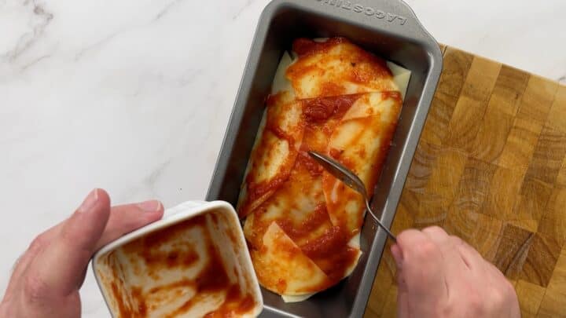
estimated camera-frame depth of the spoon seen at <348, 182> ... 62.8 cm
